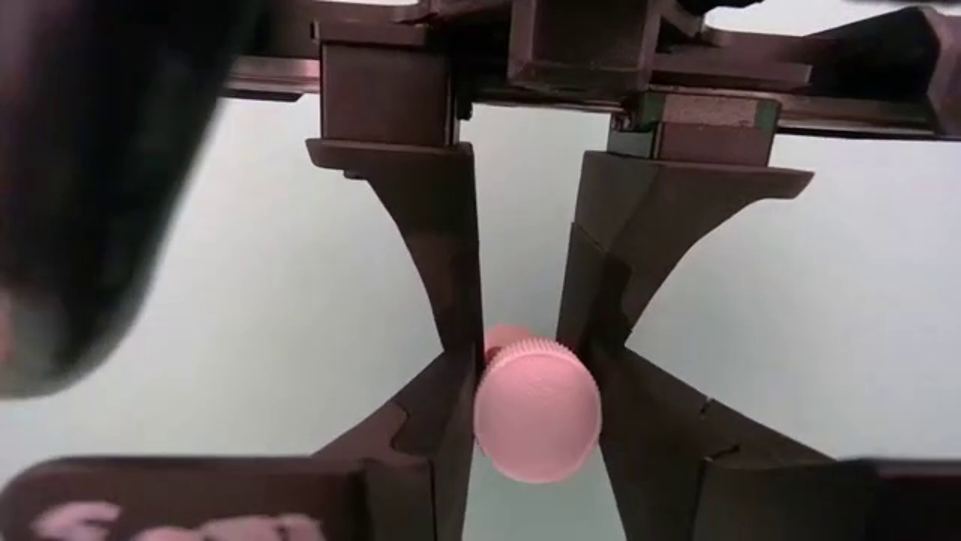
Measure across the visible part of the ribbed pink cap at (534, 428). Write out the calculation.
Actual size ≈ 2.7 cm
Opposite edges: (526, 481), (550, 340)
Size in the image = √((550 − 526)² + (481 − 340)²) = 143 px
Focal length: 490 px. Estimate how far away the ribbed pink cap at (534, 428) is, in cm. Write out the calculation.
Distance from the camera = focal length × actual size / size in the image = 490 × 2.7 / 143 = 9.3 cm
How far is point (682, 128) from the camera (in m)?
0.09
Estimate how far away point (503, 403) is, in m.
0.09
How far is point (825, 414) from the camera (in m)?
0.14
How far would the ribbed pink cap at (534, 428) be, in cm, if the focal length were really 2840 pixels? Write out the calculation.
Distance from the camera = focal length × actual size / size in the image = 2840 × 2.7 / 143 = 53.6 cm
